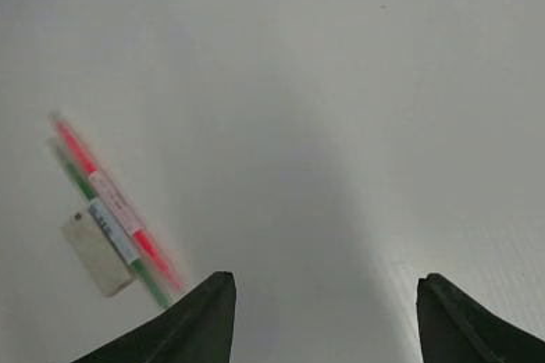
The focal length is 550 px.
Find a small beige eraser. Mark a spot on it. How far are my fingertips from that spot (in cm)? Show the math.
Where the fingertips would meet: at (323, 290), depth ≈ 14.9 cm
Small beige eraser: at (81, 231), depth ≈ 33.8 cm
Forward = object depth - fingertip depth = 33.8 - 14.9 = 18.9 cm
Right of the fingertips ≈ -15.4 cm
Down from the fingertips ≈ -0.9 cm
Distance = √(forward² + right² + down²) = √(18.9² + (-15.4)² + (-0.9)²) = 24.4 cm
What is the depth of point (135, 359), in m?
0.089
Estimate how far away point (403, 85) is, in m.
0.351
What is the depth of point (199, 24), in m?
0.364
